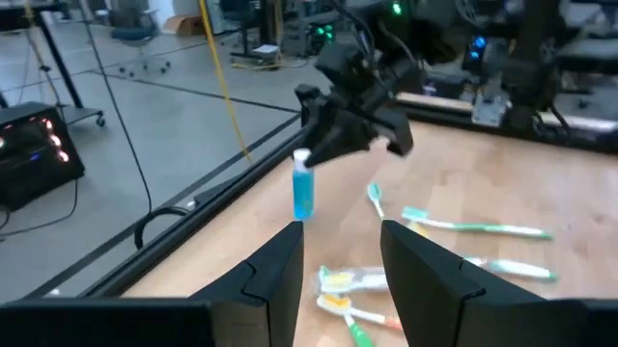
Query: Depth estimate for the spot at pixel (275, 110), please. [m] Return JSON.
Result: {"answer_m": 3.12}
Query: If I'm looking through this camera, how far away is the spot at pixel (458, 317) (m)? Return JSON.
Result: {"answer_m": 0.06}
Query: Can you tell me whether the spot at pixel (22, 164) or the spot at pixel (279, 245) is closer to the camera? Return JSON.
Result: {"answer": "spot at pixel (279, 245)"}
Query: What's the camera's distance to the spot at pixel (181, 56) (m)? Return JSON.
Result: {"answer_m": 5.06}
Query: How much distance separates the camera from the spot at pixel (201, 157) (m)? Return JSON.
Result: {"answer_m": 2.33}
Query: Calculate the distance from the spot at pixel (181, 56) to the spot at pixel (22, 164). [m] Return JSON.
Result: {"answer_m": 3.72}
